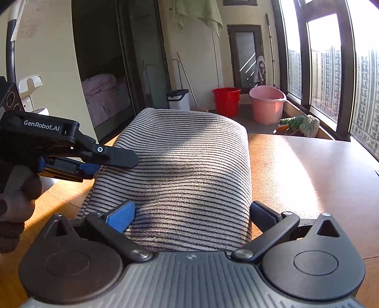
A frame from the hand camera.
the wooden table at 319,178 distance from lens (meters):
0.2
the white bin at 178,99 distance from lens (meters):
1.8
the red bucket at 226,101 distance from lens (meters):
2.0
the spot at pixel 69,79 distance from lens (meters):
0.6
